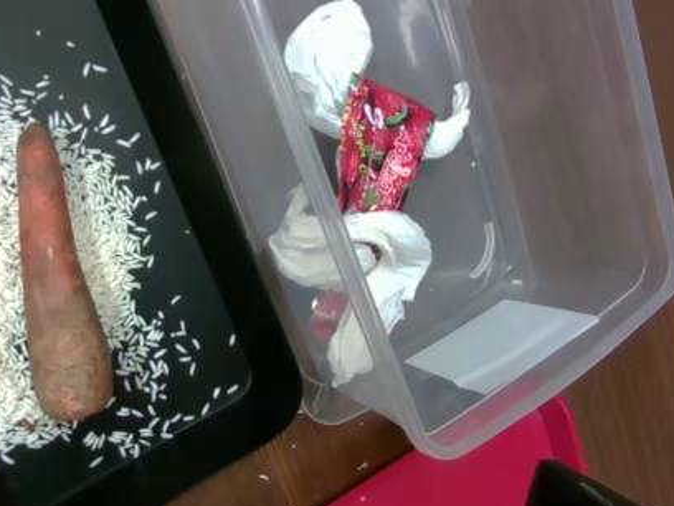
Query: If the carrot stick seen at (65, 272) is going to bump into the wrapper seen at (384, 141) by moving sideways, it has to move which way in the picture, left or right?
Result: right
Query: Which is nearer to bumping into the bottom border of the picture: the carrot stick seen at (65, 272) or the wrapper seen at (384, 141)?
Result: the carrot stick
Query: The arm nudges the carrot stick seen at (65, 272) directly toward the wrapper seen at (384, 141). In which image direction does the carrot stick seen at (65, 272) move, left or right?
Result: right
